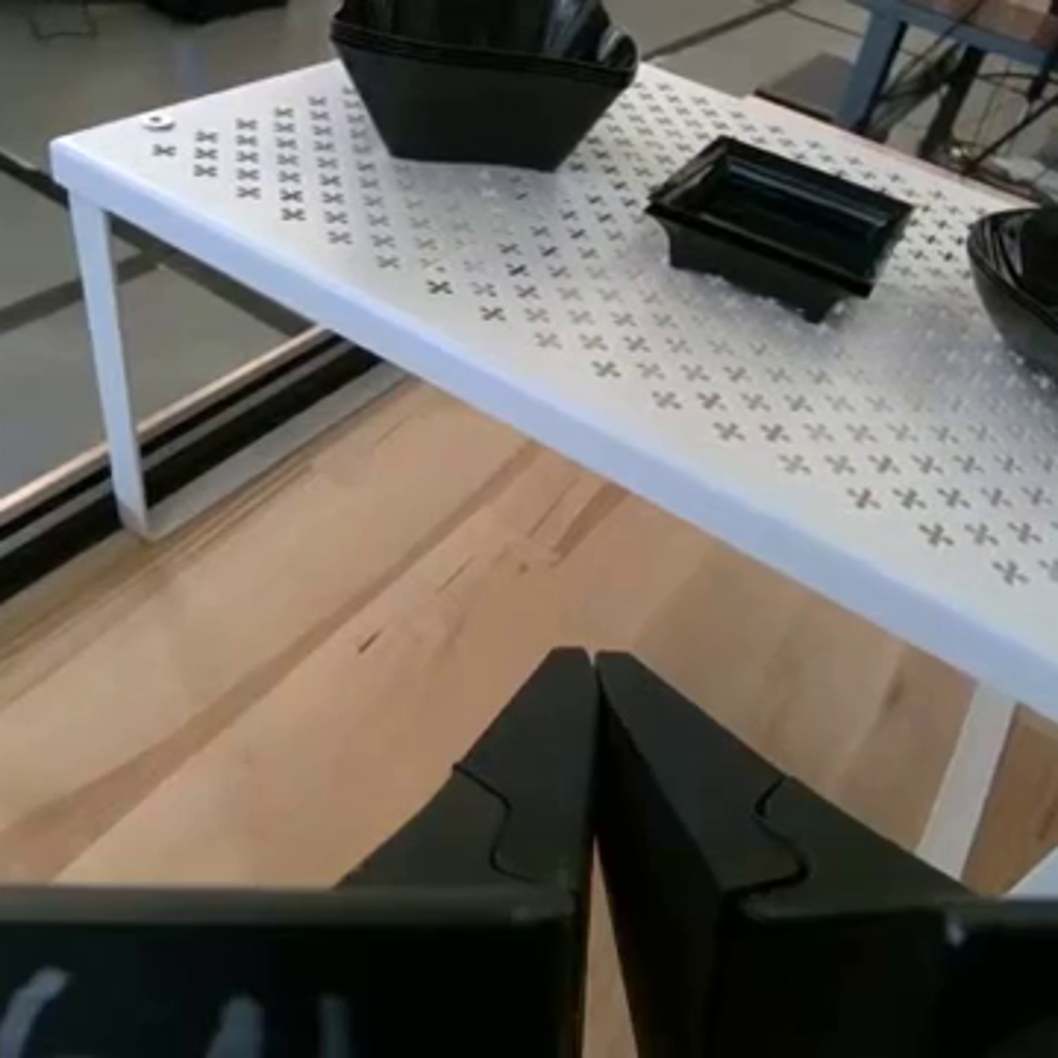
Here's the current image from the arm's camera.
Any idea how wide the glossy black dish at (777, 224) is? 0.061 metres.
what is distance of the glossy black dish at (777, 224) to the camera 0.263 metres.
